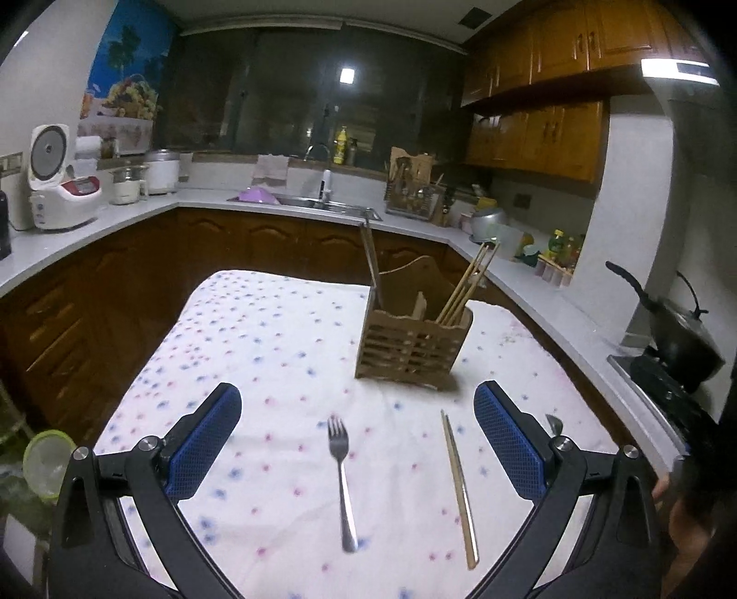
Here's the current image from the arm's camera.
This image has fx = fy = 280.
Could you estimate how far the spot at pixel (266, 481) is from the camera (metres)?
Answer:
The depth is 0.240 m.
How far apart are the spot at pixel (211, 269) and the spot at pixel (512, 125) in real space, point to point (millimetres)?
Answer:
They're about 1859 mm apart.
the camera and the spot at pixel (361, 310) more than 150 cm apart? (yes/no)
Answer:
no
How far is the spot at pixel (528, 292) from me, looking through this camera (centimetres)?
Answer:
Estimated at 83.4 cm.
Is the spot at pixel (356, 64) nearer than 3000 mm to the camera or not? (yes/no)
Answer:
yes
